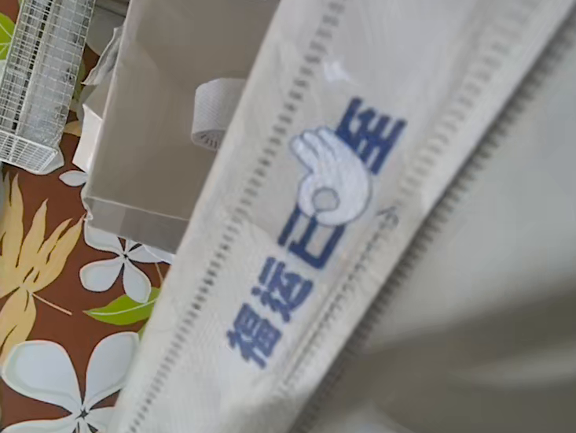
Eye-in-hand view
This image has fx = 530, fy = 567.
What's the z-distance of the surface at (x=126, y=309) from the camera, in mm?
803 millimeters
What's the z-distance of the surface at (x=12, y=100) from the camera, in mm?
704 millimeters
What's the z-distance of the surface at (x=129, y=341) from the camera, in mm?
798 millimeters
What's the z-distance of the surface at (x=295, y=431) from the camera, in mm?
109 millimeters
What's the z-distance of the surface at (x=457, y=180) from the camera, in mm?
90 millimeters
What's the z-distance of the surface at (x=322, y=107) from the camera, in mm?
92 millimeters
